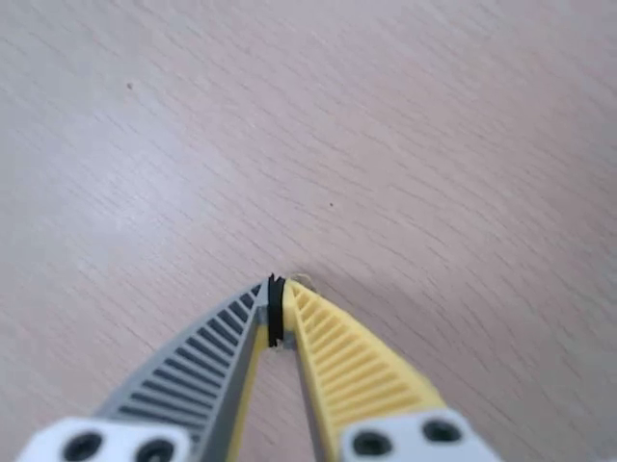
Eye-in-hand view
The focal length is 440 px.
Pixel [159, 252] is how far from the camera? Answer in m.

Estimated at 0.133 meters.

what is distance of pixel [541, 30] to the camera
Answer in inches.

Maybe 4.5 inches.

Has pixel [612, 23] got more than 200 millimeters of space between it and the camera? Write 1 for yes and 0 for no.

0

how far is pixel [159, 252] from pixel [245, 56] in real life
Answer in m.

They're about 0.063 meters apart.

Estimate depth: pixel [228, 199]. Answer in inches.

I'd estimate 5.0 inches.

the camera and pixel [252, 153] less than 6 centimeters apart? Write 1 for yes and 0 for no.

0

